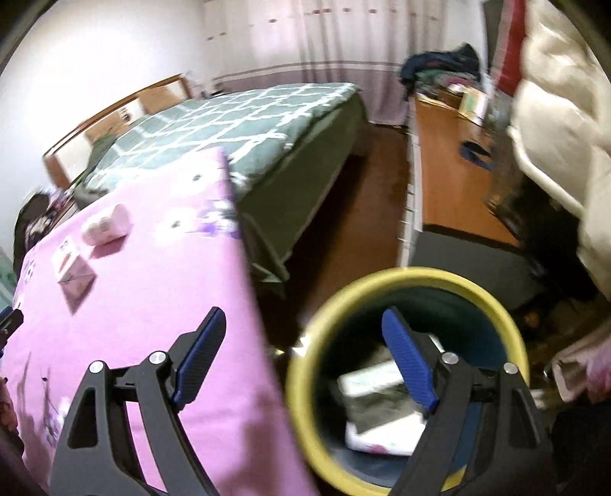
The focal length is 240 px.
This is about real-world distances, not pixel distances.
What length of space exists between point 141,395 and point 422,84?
214.2 centimetres

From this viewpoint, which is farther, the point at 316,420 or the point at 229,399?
the point at 316,420

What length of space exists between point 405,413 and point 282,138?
0.882 m

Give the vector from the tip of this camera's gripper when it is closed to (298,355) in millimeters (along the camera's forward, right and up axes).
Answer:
(58, -5, -54)

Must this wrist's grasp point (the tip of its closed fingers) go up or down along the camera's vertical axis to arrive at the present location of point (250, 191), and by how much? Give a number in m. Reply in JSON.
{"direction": "up", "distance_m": 0.206}

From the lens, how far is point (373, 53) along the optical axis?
5.873ft

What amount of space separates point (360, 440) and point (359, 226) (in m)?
1.213

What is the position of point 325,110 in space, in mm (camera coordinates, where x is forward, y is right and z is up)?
(1123, 127, 768)

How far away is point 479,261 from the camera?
44.4cm

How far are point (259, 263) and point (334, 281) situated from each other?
0.499 meters

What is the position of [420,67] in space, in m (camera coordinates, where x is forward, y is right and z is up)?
(1.310, 0.967, 1.501)

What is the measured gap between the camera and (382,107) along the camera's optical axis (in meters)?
2.190

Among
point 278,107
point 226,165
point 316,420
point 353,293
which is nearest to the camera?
point 316,420

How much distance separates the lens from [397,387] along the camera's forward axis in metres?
0.201

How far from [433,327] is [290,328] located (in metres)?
0.779

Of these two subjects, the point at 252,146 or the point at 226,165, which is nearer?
the point at 226,165

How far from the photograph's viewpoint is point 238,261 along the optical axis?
0.212 m

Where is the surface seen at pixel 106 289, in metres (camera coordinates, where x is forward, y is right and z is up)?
(0.201, -0.230, -0.047)

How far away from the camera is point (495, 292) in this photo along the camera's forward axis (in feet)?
1.562

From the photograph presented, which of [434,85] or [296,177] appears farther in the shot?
[434,85]

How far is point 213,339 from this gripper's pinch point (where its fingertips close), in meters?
0.053

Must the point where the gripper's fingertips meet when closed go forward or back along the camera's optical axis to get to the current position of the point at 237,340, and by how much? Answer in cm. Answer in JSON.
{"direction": "forward", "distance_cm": 2.9}

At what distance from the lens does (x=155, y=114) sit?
1728 millimetres

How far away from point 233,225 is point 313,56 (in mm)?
2885

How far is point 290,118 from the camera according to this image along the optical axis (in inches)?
37.52

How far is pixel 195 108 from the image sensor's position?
1.910 meters

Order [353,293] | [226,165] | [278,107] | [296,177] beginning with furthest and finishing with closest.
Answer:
[278,107] > [296,177] > [226,165] > [353,293]
